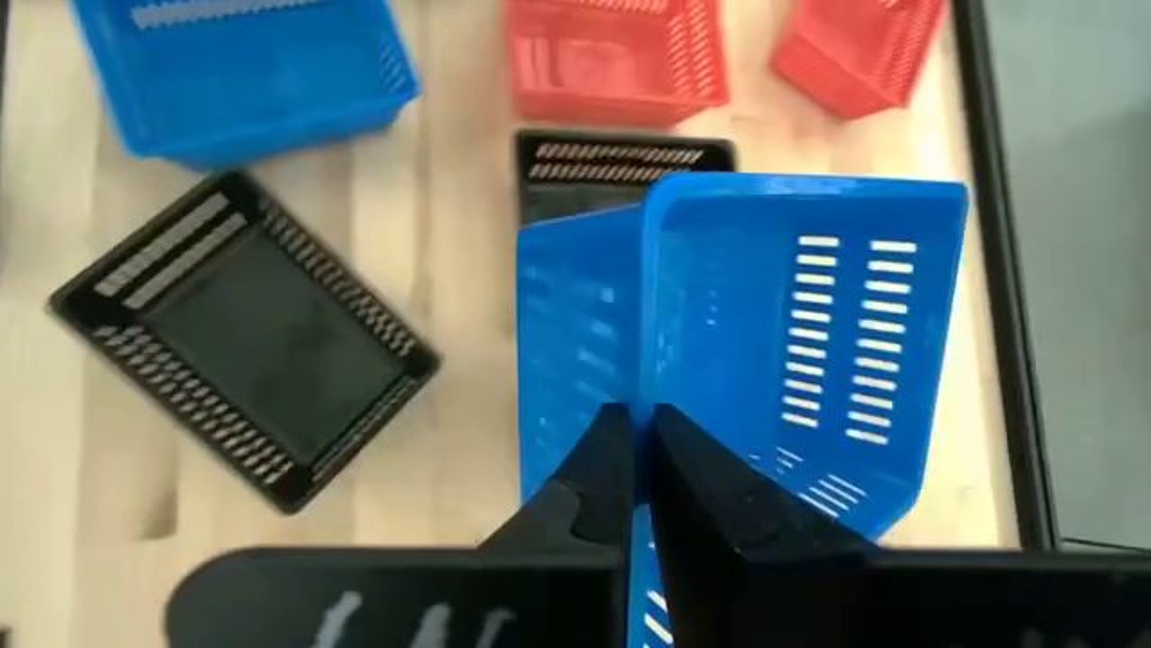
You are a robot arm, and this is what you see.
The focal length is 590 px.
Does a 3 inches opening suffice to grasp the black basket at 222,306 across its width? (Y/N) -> N
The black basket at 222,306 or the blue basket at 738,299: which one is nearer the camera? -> the blue basket
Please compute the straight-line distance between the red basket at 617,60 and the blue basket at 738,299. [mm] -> approx. 296 millimeters
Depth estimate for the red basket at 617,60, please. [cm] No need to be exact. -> approx. 43 centimeters
